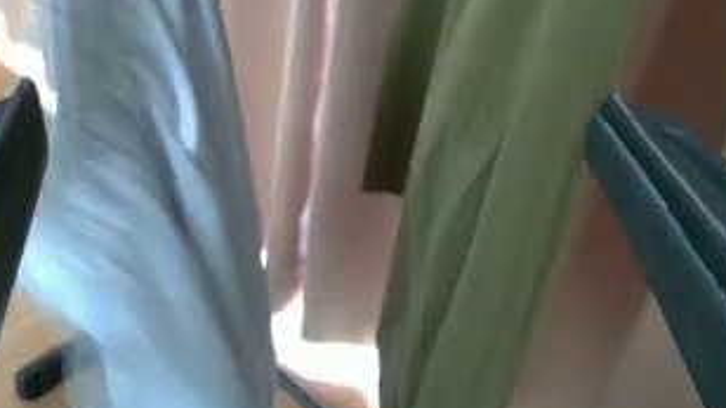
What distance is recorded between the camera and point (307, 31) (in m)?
0.819

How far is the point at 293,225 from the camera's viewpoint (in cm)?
102.9

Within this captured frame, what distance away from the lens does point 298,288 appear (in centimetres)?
110.1

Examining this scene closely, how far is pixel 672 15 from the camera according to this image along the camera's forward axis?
590 mm

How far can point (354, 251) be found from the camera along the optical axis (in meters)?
1.015

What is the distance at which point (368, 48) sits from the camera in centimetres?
79.9

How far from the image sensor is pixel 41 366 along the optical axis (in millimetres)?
1001

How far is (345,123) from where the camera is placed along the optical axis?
0.875m

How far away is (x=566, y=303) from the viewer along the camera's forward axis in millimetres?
828
